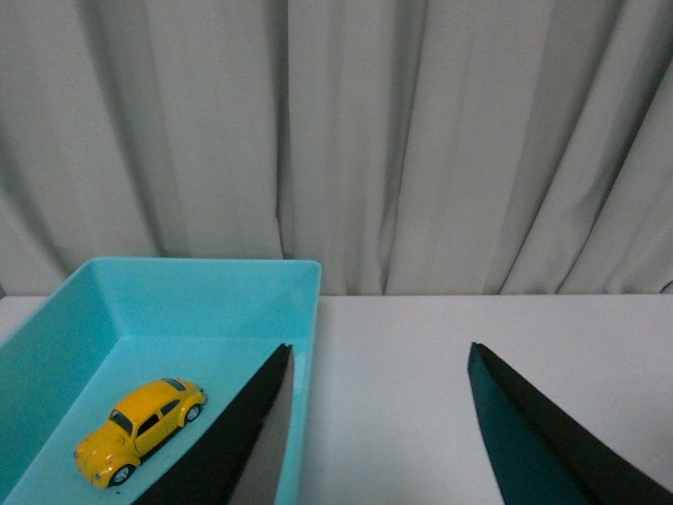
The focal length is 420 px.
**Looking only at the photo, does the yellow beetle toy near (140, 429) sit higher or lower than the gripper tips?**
Lower

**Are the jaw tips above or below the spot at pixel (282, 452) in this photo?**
Above

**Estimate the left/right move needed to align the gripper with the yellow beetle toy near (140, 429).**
Left 6.3 inches

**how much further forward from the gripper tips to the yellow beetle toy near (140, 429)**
5.4 inches

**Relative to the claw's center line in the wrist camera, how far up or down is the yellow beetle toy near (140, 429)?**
Down 8.2 inches

